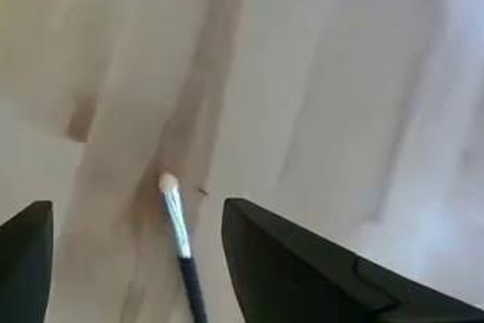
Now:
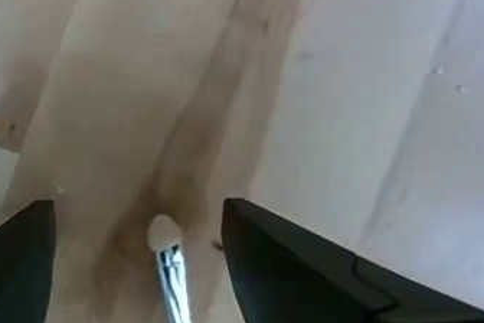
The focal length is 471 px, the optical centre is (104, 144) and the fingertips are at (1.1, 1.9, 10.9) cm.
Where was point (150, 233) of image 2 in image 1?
[160, 183]
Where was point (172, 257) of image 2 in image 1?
[172, 195]
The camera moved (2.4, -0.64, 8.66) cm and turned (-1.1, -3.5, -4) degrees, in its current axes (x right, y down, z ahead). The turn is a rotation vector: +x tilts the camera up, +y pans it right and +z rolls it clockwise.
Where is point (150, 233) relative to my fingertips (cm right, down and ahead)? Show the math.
Same point in image 1: (160, 183)
Lens distortion: small
With the camera's turn undone = (160, 183) rotated by (1.1, 3.5, 4) degrees = (187, 179)
Parallax in y = 179 - 233 = -54 px
Pixels from centre = 179 - 144 = 35 px
Depth = (focal length * move down - pixels from centre * move ahead) / parallax = (471 * (-0.64) - 35 * 8.66) / (-54) = (-301.44 - 303.1) / (-54) = -604.54 / (-54) = 11.2 cm
Right of the camera = (x - centre x) * depth / focal length = (150 - 104) * 11.2 / 471 = 1.1 cm
Down from the camera = (y - centre y) * depth / focal length = (233 - 144) * 11.2 / 471 = 2.1 cm
From the fingertips = (right, down, depth) - fingertips = (1.1, 2.1, 11.2) - (1.1, 1.9, 10.9) = (0.0, 0.2, 0.3) cm
Would the fingertips close on that exact spot? yes
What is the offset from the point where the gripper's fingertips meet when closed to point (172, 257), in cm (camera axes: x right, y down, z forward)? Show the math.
Same point in image 1: (172, 195)
Lens distortion: small
With the camera's turn undone = (172, 195) rotated by (1.1, 3.5, 4) degrees = (198, 192)
Parallax in y = 192 - 257 = -65 px
Pixels from centre = 192 - 144 = 48 px
Depth = (focal length * move down - pixels from centre * move ahead) / parallax = (471 * (-0.64) - 48 * 8.66) / (-65) = (-301.44 - 415.68) / (-65) = -717.12 / (-65) = 11.0 cm
Right of the camera = (x - centre x) * depth / focal length = (172 - 104) * 11.0 / 471 = 1.6 cm
Down from the camera = (y - centre y) * depth / focal length = (257 - 144) * 11.0 / 471 = 2.6 cm
From the fingertips = (right, down, depth) - fingertips = (1.6, 2.6, 11.0) - (1.1, 1.9, 10.9) = (0.5, 0.7, 0.1) cm
Would the fingertips close on that exact spot? yes
